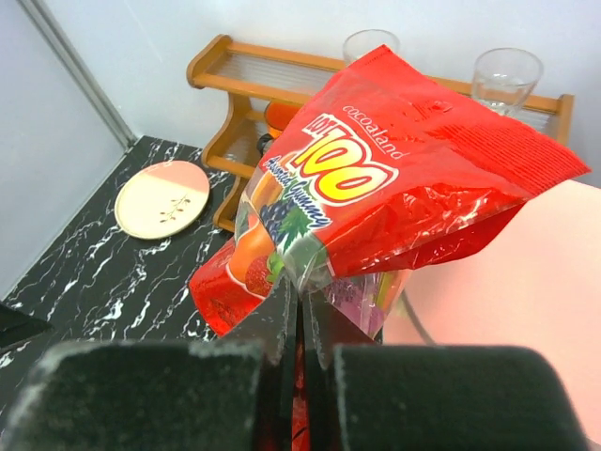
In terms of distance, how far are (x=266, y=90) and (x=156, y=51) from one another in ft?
1.022

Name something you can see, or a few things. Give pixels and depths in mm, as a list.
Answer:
- red candy bag [376,188]: 124 mm
- pink shelf [526,301]: 234 mm
- brown wooden rack [244,66]: 573 mm
- round pink-and-cream plate [161,197]: 798 mm

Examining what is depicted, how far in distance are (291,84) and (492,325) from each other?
1.365 feet

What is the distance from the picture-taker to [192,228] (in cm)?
75.1

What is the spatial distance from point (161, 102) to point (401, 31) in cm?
53.9

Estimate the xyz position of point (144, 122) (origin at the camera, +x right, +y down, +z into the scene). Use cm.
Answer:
(-38.8, -25.9, 88.5)

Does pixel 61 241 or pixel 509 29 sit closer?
pixel 509 29

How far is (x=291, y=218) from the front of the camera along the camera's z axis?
134 mm

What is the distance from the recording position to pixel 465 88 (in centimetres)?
44.7

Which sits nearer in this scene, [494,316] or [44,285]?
[494,316]

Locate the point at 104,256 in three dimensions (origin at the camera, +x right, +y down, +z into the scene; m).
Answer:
(-0.403, 0.055, 0.738)

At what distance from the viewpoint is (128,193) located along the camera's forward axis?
2.654 ft

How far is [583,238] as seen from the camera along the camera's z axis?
0.831 ft

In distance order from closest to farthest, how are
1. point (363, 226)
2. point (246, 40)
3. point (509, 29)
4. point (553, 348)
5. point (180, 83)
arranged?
point (363, 226), point (553, 348), point (509, 29), point (246, 40), point (180, 83)

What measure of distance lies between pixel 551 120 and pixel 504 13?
0.133 meters

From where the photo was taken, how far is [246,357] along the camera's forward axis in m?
0.039

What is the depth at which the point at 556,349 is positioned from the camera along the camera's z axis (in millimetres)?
217

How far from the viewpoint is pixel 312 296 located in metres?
0.109
